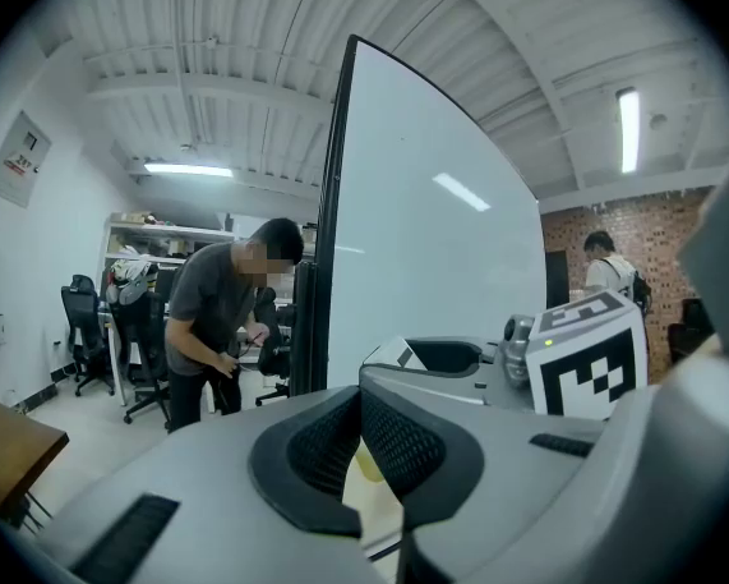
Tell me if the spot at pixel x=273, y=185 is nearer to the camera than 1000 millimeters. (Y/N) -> N
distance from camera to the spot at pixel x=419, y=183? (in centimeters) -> 30.1 centimeters
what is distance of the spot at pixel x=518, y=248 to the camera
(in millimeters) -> 562 millimeters
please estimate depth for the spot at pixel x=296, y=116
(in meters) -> 1.486 meters
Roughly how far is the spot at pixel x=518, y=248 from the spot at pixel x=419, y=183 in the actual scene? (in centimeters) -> 51.5 centimeters
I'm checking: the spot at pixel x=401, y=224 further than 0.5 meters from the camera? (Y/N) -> N
